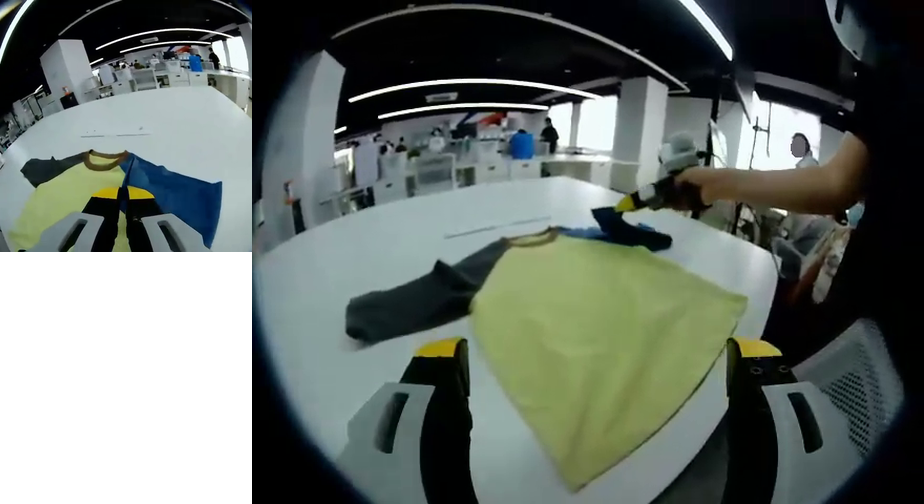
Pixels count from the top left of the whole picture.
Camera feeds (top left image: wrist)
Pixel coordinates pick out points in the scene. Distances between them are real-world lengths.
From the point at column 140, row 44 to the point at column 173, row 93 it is 6.40 m.
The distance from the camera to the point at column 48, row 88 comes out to 2.60 m.
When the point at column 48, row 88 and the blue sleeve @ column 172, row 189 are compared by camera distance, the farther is the point at column 48, row 88.
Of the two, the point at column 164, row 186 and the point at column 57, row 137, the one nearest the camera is the point at column 164, row 186.
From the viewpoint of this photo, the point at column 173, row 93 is 0.65 m away.
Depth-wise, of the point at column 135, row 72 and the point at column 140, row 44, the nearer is the point at column 135, row 72.
